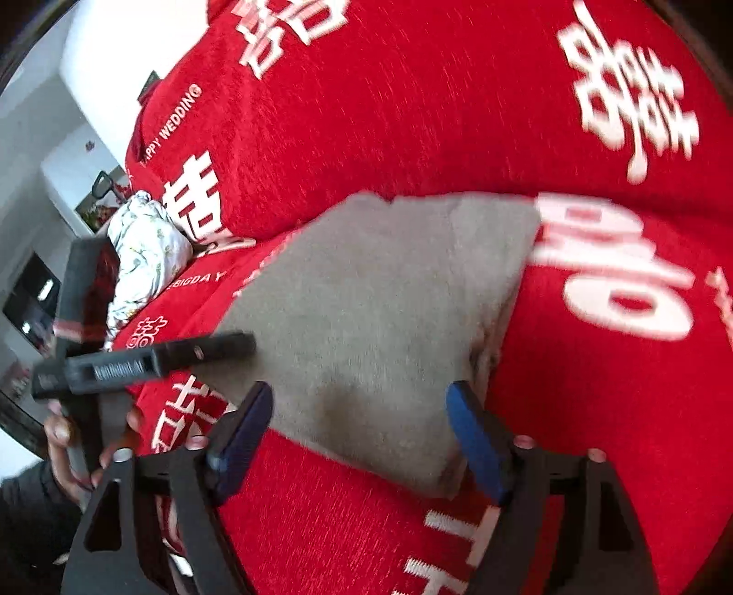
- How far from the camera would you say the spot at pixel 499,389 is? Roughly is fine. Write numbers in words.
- fourteen centimetres
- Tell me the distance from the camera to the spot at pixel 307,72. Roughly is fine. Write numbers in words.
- twenty-seven centimetres
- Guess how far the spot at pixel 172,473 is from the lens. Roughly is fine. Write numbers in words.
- five centimetres
